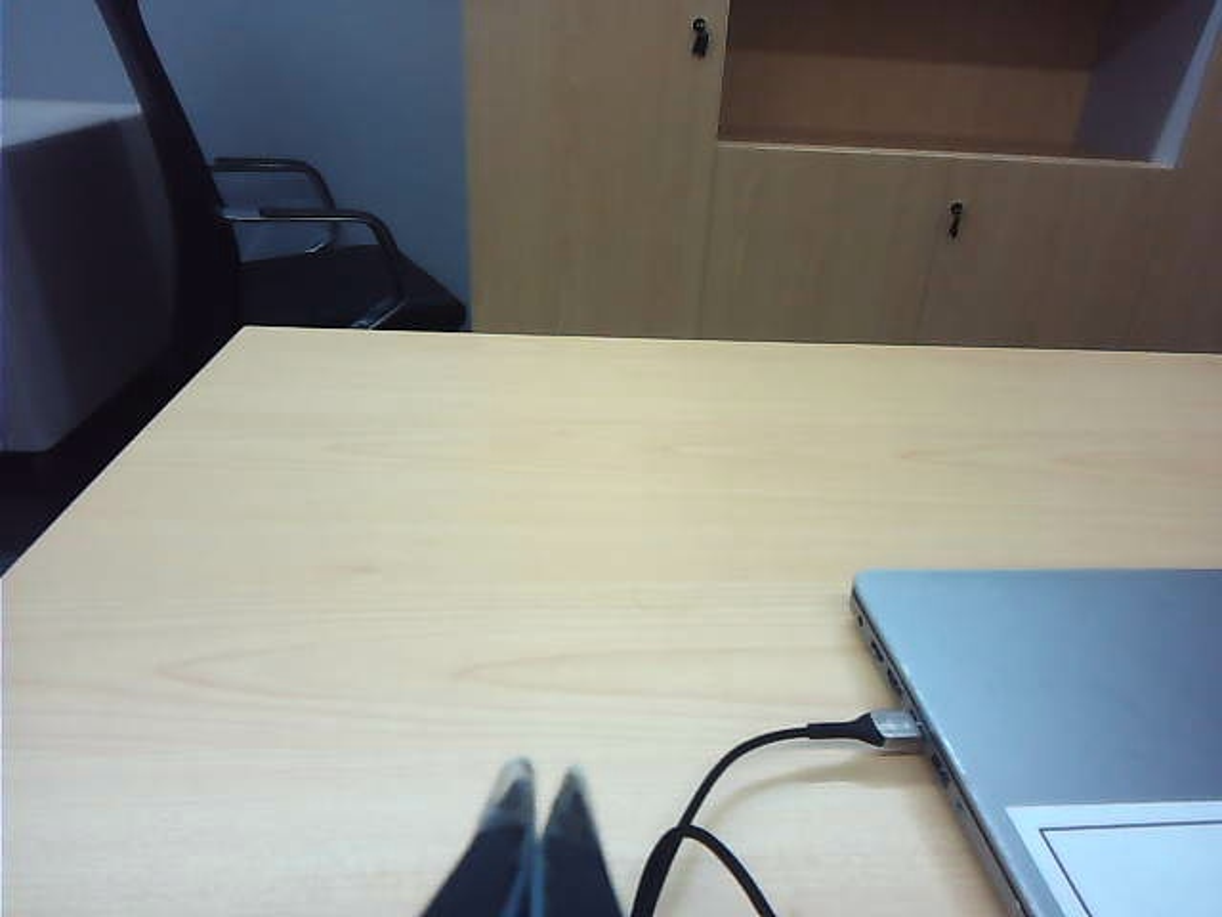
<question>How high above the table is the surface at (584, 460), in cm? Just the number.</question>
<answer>0.0</answer>
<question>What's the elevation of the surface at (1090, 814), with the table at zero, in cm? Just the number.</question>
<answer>2.0</answer>
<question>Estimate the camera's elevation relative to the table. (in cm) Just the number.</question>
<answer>23.5</answer>
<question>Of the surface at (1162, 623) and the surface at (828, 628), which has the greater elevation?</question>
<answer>surface at (1162, 623)</answer>
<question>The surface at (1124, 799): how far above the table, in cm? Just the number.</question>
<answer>2.0</answer>
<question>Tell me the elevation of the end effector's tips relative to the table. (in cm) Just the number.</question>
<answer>15.9</answer>
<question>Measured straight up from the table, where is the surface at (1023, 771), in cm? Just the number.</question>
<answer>2.1</answer>
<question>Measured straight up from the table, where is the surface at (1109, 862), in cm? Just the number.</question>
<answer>2.0</answer>
